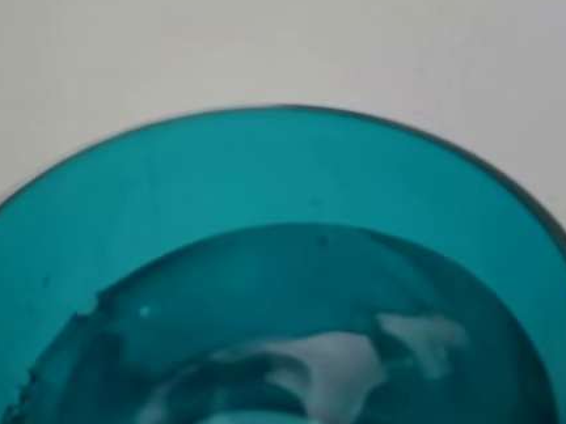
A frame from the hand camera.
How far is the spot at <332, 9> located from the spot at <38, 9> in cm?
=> 15.1
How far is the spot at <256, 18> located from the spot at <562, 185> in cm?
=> 16.0
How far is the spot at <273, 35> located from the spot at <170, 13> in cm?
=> 5.9
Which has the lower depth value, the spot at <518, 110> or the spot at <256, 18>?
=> spot at <518, 110>
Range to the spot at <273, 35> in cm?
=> 33.6
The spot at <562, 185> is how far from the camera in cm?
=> 24.5
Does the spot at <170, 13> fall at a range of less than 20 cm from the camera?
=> No.
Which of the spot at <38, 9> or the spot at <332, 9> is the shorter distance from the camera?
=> spot at <332, 9>
